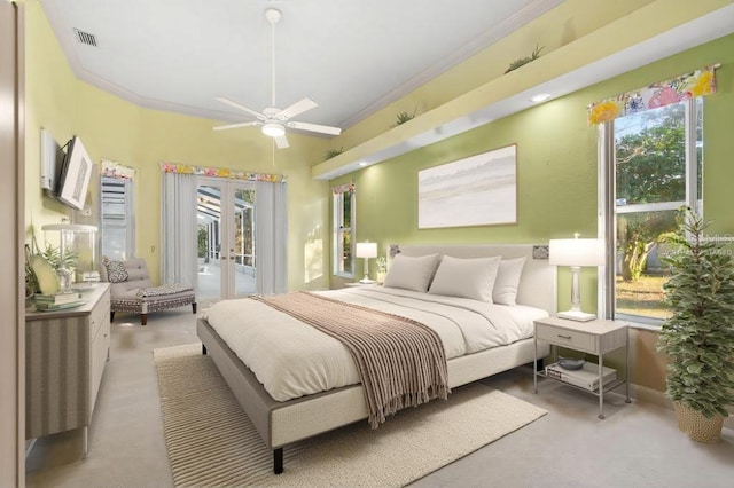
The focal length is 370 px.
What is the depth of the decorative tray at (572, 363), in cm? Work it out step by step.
Endpoints: (557, 363), (583, 365)
Physical size: about 21.0 cm
Apparent size = sqrt((583 - 557)^2 + (365 - 363)^2) = 26 px
Depth = focal length * physical size / apparent size = 370 * 21.0 / 26 = 298.8 cm
